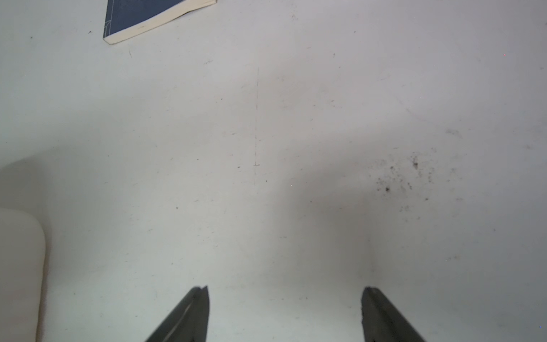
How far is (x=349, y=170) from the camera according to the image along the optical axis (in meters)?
0.15

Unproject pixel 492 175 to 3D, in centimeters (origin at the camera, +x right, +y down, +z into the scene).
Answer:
(12.1, 0.2, 13.1)

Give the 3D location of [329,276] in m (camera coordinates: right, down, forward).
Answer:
(0.034, 0.059, 0.146)

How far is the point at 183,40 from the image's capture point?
0.745 feet

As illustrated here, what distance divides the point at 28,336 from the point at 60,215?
89 mm

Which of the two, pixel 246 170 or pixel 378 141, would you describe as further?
pixel 246 170

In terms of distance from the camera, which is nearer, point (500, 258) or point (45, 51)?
point (500, 258)

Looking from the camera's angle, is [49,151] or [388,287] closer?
[388,287]

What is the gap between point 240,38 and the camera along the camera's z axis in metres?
0.21

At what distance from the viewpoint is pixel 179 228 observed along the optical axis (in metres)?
0.18

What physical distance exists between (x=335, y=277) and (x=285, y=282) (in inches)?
1.23

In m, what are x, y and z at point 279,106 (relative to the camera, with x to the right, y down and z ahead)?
(0.005, -0.046, 0.181)

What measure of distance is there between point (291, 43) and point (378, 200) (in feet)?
0.42

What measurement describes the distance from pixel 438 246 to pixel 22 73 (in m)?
0.46

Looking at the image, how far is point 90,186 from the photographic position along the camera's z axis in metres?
0.22

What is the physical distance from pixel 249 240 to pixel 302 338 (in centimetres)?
6.2

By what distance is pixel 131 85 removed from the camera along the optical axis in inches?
9.25

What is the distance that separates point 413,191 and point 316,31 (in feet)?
0.43

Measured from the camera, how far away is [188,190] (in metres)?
0.19

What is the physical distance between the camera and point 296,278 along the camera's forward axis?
0.498 ft

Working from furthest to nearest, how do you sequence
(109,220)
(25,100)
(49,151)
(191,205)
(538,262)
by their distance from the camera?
1. (25,100)
2. (49,151)
3. (109,220)
4. (191,205)
5. (538,262)

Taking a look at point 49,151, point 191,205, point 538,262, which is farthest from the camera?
point 49,151

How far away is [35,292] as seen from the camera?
0.21 meters
